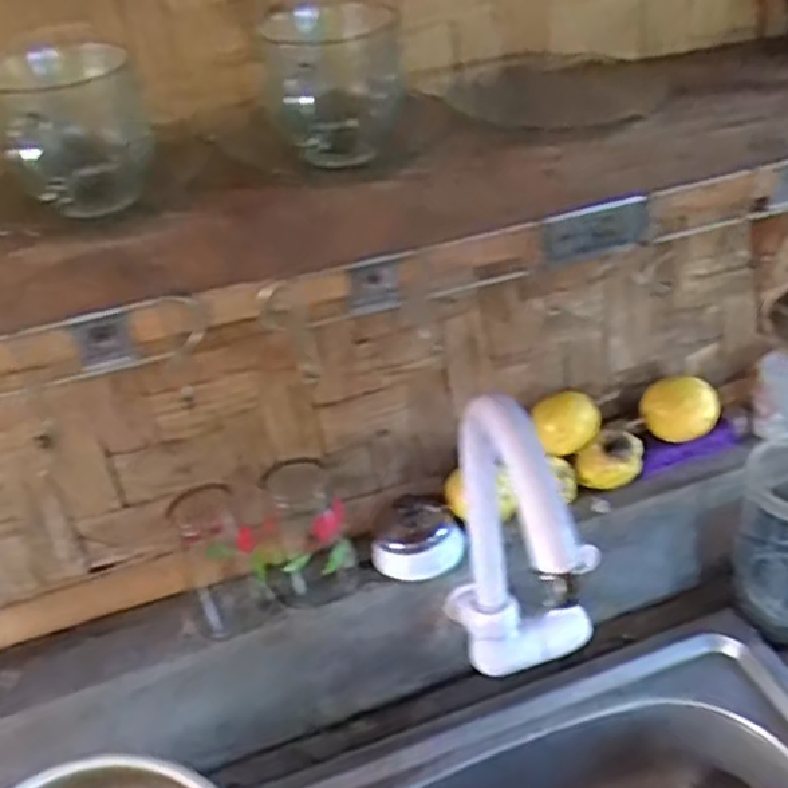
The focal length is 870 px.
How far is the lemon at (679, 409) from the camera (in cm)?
73.7
